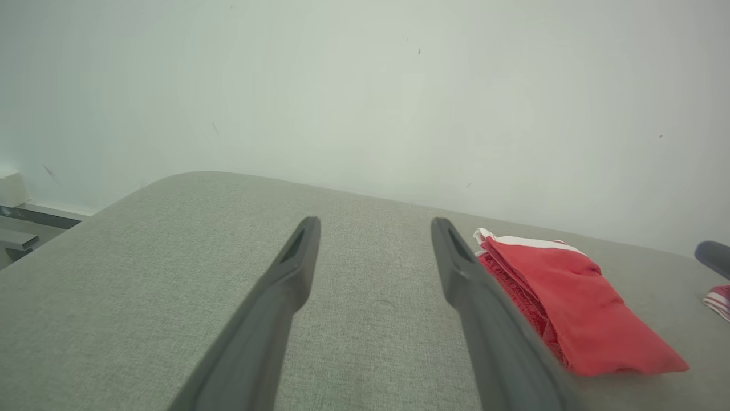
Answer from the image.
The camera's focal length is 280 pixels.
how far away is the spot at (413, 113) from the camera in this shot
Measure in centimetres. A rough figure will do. 58 cm from the camera.
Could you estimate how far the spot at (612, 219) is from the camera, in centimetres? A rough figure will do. It's about 67 cm away.
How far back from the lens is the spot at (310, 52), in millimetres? That's 537 mm.
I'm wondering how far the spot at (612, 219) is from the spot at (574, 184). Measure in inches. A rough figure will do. Around 6 in, point to point.
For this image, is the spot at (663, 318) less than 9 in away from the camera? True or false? false
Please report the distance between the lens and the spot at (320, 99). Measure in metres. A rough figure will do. It's roughly 0.58 m from the lens.
